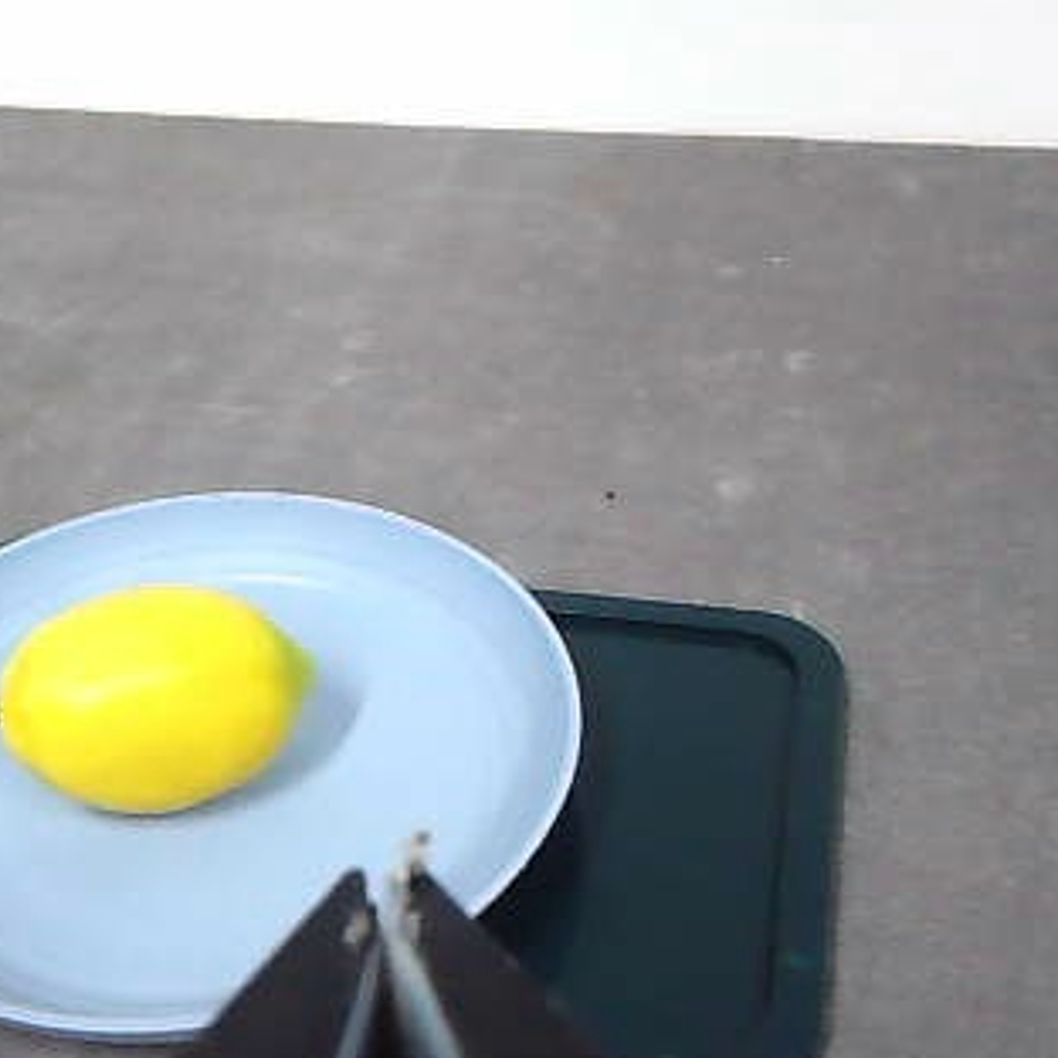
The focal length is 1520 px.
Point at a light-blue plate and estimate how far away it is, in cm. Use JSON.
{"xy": [42, 910], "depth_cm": 37.3}
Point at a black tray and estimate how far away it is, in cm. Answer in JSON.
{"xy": [669, 910], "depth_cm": 36.9}
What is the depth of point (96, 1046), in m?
0.36
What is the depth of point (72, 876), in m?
0.38
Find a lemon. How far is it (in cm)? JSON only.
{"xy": [157, 696], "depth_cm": 36.3}
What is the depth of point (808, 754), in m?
0.40
